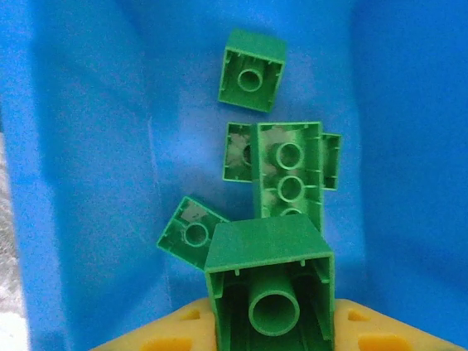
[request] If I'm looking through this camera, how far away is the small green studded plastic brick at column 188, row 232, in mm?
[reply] 177
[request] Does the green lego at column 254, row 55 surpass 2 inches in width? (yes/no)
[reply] No
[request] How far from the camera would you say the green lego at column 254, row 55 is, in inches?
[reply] 6.5
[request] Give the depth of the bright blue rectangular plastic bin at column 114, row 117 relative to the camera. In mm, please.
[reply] 137
